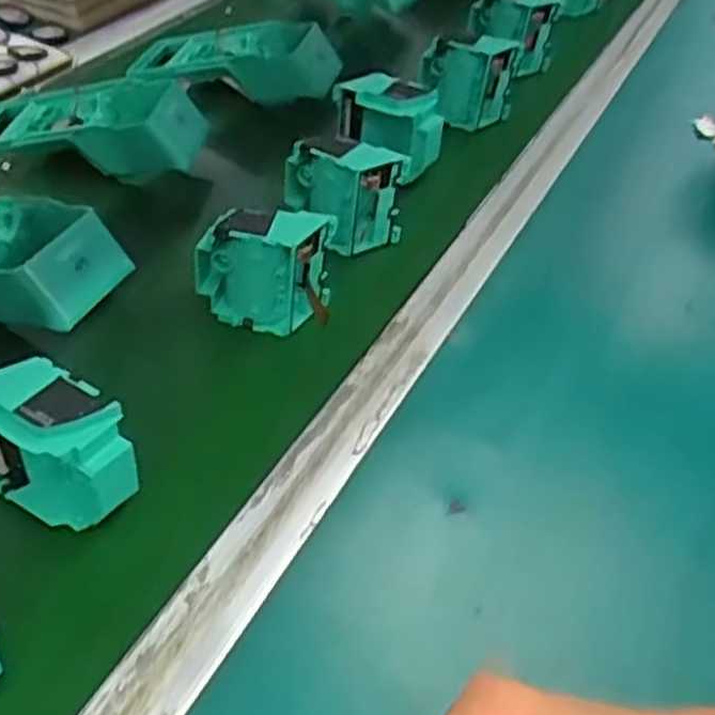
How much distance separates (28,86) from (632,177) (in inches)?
21.19

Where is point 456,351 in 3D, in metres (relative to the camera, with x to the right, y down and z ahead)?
(0.067, -0.004, 0.562)

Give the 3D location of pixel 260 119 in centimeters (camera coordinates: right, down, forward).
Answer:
(-8.9, -21.7, 76.0)

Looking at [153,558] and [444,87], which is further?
[444,87]

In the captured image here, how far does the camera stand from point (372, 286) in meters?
0.743

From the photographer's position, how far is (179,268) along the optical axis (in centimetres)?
59.1

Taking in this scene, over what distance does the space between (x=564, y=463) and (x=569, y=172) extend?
253 millimetres

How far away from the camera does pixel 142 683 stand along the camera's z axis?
36.1 centimetres

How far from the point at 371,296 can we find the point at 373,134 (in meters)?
0.144

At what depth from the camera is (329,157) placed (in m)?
0.564

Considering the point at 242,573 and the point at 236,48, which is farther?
the point at 236,48

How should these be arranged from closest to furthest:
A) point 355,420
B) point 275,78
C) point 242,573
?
point 242,573, point 355,420, point 275,78

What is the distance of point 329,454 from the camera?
0.464m

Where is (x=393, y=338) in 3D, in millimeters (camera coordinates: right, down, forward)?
(24, -13, 547)

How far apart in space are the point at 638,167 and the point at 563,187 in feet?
0.306

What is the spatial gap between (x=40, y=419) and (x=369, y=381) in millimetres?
205

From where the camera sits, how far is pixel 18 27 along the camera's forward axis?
816 millimetres

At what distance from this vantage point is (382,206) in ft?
1.969

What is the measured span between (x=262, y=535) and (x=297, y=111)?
44.7 centimetres

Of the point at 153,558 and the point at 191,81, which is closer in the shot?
the point at 153,558

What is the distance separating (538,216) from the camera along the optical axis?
70.5cm

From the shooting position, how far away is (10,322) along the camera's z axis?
515mm

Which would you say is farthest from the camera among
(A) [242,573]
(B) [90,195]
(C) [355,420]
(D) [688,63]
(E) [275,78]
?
(D) [688,63]
